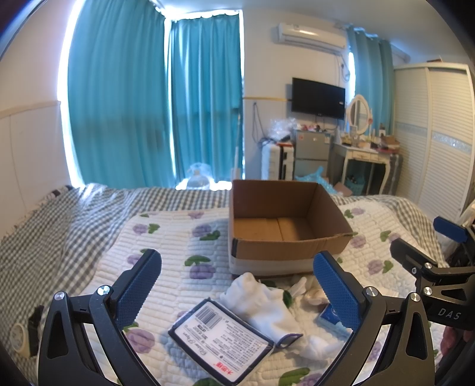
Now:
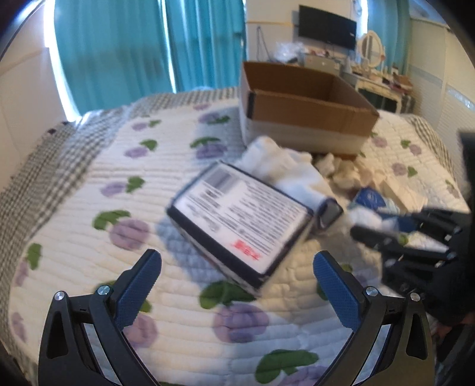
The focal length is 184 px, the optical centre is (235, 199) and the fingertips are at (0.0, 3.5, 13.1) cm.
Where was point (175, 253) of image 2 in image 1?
[175, 357]
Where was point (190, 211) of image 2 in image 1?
[186, 338]
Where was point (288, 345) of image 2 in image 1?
out of view
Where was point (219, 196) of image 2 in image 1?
[206, 330]
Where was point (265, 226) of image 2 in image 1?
[237, 355]
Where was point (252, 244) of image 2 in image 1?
[227, 365]
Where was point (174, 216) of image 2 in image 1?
[174, 338]
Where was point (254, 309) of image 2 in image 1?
out of view
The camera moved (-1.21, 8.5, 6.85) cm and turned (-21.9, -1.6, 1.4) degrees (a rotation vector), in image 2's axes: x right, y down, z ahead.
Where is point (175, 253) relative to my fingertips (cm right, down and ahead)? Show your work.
Same point in image 1: (175, 357)
Lens distortion: too large to triangulate
Estimated depth ≈ 17.5 cm
Right of the camera ≈ -6.1 cm
Down from the camera ≈ 5.4 cm
Offset = (right, down, depth) - fingertips = (-6.1, 5.4, 17.5) - (0.0, 3.5, 13.1) = (-6.1, 1.9, 4.4) cm
Between the fingers? no
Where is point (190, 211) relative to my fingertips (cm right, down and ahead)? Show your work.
Same point in image 1: (186, 338)
Lens distortion: too large to triangulate
Estimated depth ≈ 15.6 cm
Right of the camera = (x - centre x) × depth / focal length = (190 - 235) × 15.6 / 184 = -3.8 cm
Down from the camera = (y - centre y) × depth / focal length = (211 - 199) × 15.6 / 184 = 1.0 cm
Offset = (right, down, depth) - fingertips = (-3.8, 1.0, 15.6) - (0.0, 3.5, 13.1) = (-3.8, -2.5, 2.5) cm
Between the fingers? no
